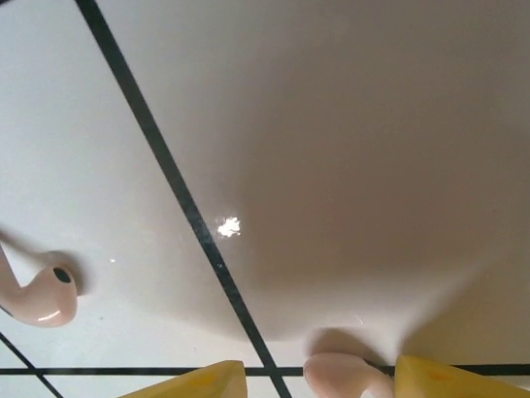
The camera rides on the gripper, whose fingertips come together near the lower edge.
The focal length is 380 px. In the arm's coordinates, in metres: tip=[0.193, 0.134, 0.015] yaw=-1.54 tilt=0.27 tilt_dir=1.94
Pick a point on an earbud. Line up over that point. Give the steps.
Earbud: at (46, 303)
Where the gripper would land: (320, 372)
Error right in the image ≈ -0.071 m
Error up in the image ≈ 0.014 m
Image right, in the arm's axes = (cos(yaw), sin(yaw)) = (cos(-1.54), sin(-1.54)) = (0.031, -1.000)
Image up, in the arm's axes = (-sin(yaw), cos(yaw)) = (1.000, 0.031)
Move = error right · image right + error up · image up = -0.071 · (0.031, -1.000) + 0.014 · (1.000, 0.031) = (0.012, 0.071) m
New position = tip + move = (0.193, 0.134) + (0.012, 0.071) = (0.205, 0.205) m
Length of the move = √(0.012² + 0.071²) = 0.072 m
Lined up already (within 0.02 m)? 0.072 ≥ 0.02, so no
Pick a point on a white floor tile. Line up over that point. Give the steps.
White floor tile: at (91, 198)
Where the gripper would land: (320, 372)
Error right in the image ≈ -0.054 m
Error up in the image ≈ 0.042 m
Image right, in the arm's axes = (cos(yaw), sin(yaw)) = (cos(-1.54), sin(-1.54)) = (0.031, -1.000)
Image up, in the arm's axes = (-sin(yaw), cos(yaw)) = (1.000, 0.031)
Move = error right · image right + error up · image up = -0.054 · (0.031, -1.000) + 0.042 · (1.000, 0.031) = (0.040, 0.055) m
New position = tip + move = (0.193, 0.134) + (0.040, 0.055) = (0.233, 0.189) m
Length of the move = √(0.040² + 0.055²) = 0.068 m
Lined up already (within 0.02 m)? 0.068 ≥ 0.02, so no
